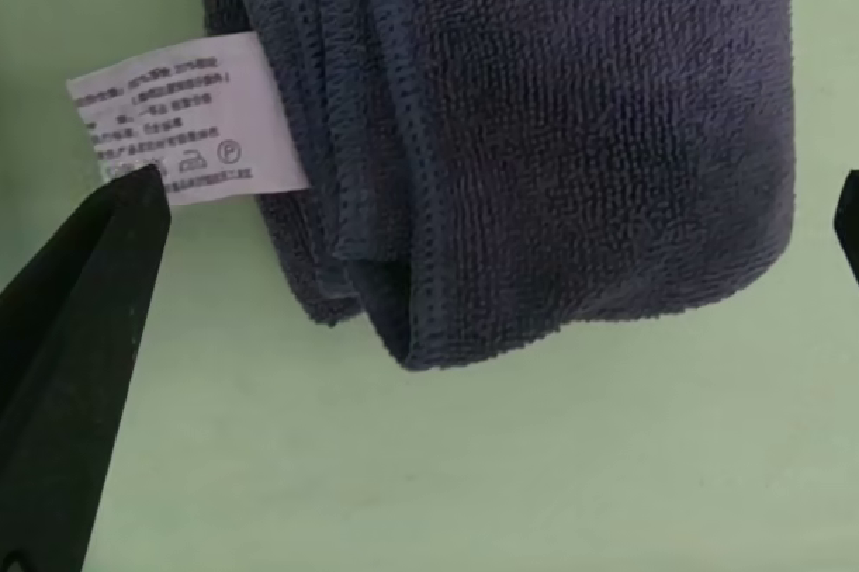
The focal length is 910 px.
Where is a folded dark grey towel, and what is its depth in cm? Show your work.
Pixel: (557, 34)
Edges: (260, 42), (790, 29)
Apparent span = sqrt((790 - 260)**2 + (42 - 29)**2) = 530 px
Real span ~ 8.0 cm
Distance = focal length * real span / apparent span = 910 * 8.0 / 530 = 13.7 cm
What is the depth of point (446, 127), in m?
0.14
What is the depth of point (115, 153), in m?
0.14
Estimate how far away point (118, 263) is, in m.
0.11
